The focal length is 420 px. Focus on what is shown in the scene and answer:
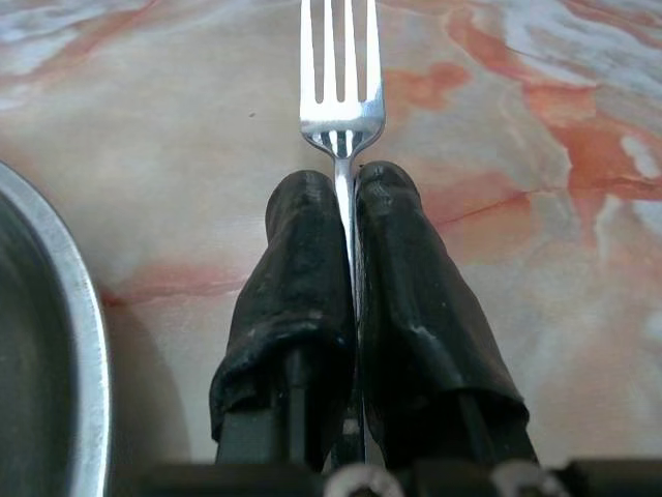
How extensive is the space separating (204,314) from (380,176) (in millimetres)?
60

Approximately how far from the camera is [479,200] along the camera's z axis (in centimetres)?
14.7

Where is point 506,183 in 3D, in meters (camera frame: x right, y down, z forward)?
(0.065, -0.022, 0.153)

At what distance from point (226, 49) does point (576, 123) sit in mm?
162

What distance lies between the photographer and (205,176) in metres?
0.146

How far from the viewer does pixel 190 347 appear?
10.8cm

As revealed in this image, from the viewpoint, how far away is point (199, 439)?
0.095 m

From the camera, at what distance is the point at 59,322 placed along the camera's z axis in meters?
0.085

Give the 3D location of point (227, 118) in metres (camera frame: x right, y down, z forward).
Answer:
(-0.041, -0.050, 0.166)

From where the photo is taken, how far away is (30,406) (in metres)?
0.087

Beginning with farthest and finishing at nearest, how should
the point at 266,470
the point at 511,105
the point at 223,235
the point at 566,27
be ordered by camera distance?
the point at 566,27 → the point at 511,105 → the point at 223,235 → the point at 266,470

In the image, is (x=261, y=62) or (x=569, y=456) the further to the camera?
(x=261, y=62)

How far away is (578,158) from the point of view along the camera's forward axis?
16.5 cm

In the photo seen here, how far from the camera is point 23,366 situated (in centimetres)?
9.1

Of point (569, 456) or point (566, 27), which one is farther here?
point (566, 27)

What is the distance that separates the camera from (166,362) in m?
0.106

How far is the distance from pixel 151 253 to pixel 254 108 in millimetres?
77

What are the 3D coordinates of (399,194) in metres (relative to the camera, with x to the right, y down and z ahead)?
(0.015, -0.011, 0.092)

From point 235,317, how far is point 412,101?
14.2cm

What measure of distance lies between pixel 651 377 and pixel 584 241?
0.046 m

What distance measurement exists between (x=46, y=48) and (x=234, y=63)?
88 mm

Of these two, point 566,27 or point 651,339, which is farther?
point 566,27

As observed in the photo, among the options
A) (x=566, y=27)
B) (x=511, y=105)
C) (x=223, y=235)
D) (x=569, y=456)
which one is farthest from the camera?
(x=566, y=27)
